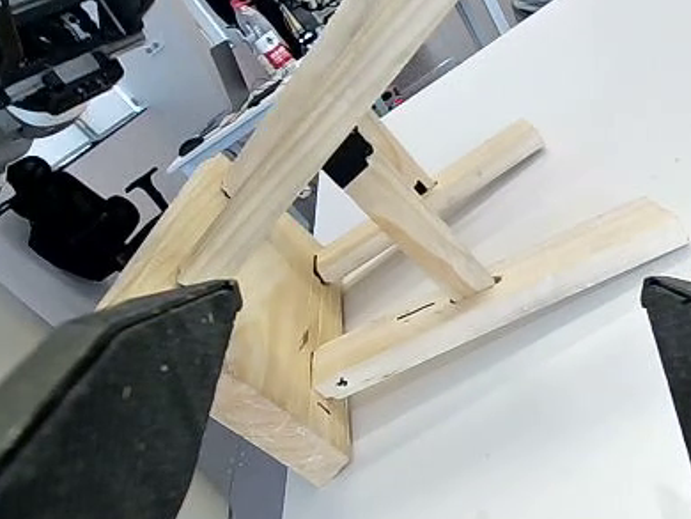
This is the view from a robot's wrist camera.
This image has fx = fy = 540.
Who is nearer to the camera, the point at (18, 153) or the point at (580, 351)? Use a full sentence.
Comparing how far the point at (18, 153) and the point at (580, 351) are from the camera, the nearer is the point at (580, 351).
Tell me: the point at (406, 30) or the crossbar @ (415, 215), which is nearer the camera? Use a full sentence.
Of the point at (406, 30) and the crossbar @ (415, 215), nearest the camera position is the point at (406, 30).
So how far away from us is the point at (481, 390) in this picture? Use a full sentence.
The point at (481, 390) sits 27.2 cm from the camera.
